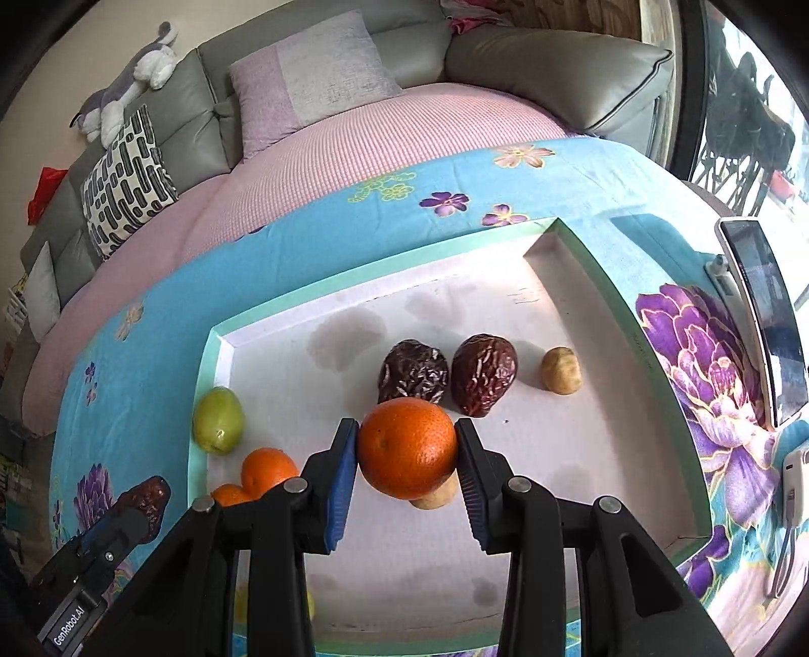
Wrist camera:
Operator: I'm trying to figure out if the shallow white tray seen at (624, 404) or the orange seen at (407, 448) is closer to the camera. Which?
Robot: The orange.
Operator: Judging by the image, how wide do you think the orange seen at (407, 448) is?
Robot: 34 millimetres.
Operator: Which is nearer to the camera, would you say: the small tan round fruit seen at (560, 370) or the green fruit seen at (219, 421)?
Robot: The small tan round fruit.
